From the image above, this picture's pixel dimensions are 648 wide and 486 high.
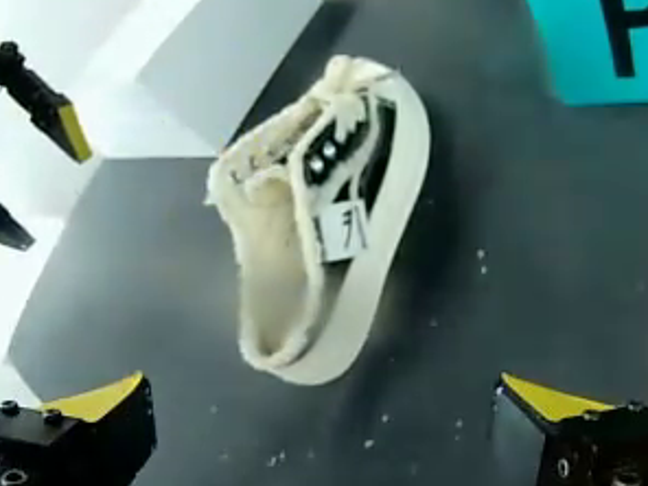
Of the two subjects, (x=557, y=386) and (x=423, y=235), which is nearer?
(x=557, y=386)

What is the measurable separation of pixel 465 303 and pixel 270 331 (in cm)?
12.1

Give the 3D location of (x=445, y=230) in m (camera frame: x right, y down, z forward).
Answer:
(0.082, -0.008, 0.305)

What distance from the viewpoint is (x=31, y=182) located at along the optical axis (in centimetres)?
140.1

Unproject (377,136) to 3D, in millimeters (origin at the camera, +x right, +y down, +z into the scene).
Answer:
(37, -73, 312)

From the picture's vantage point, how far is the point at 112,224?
2.013 feet

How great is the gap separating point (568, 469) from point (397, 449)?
194 millimetres

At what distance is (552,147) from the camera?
285 millimetres

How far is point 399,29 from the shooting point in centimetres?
45.9

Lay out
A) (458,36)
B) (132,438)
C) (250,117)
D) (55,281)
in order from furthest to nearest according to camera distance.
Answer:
(55,281), (250,117), (458,36), (132,438)

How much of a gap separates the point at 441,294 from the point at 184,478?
239 mm

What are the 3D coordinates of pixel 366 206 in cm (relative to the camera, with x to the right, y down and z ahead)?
(2.7, -2.3, 29.1)

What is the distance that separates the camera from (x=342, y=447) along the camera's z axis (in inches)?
10.43

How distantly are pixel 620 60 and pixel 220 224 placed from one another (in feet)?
1.248

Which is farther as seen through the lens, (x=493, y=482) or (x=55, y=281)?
(x=55, y=281)

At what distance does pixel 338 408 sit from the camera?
28.1 centimetres

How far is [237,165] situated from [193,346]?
0.170 m

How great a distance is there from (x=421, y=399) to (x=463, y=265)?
0.087 meters

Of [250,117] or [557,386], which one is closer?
[557,386]

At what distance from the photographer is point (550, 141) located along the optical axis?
0.289 m

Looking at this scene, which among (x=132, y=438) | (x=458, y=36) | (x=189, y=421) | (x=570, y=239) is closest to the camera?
(x=132, y=438)

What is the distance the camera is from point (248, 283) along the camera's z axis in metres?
0.301

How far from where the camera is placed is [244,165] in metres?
0.313
